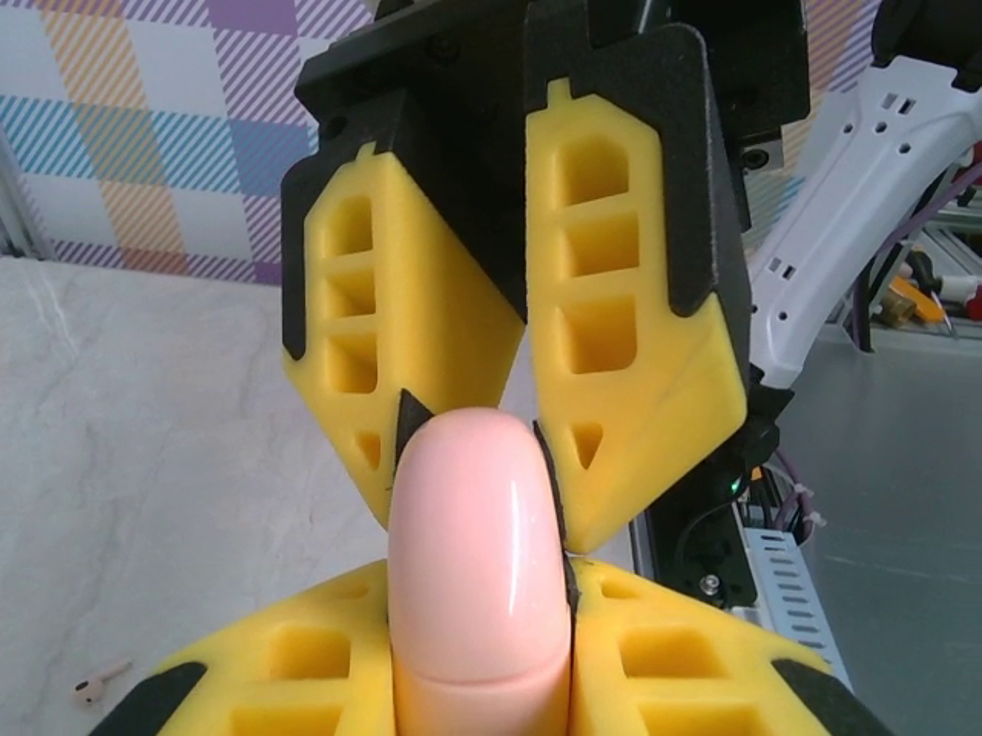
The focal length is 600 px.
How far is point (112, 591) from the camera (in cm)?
39.9
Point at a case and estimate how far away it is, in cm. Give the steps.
Location: (476, 568)
Endpoints: (388, 571), (565, 571)
Span in the image = 565 - 388 = 177 px
Physical span ≈ 1.9 cm
Distance from the camera = focal length · physical span / span in the image = 600 · 1.9 / 177 = 6.4 cm
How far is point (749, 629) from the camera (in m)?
0.07
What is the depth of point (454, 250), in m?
0.12
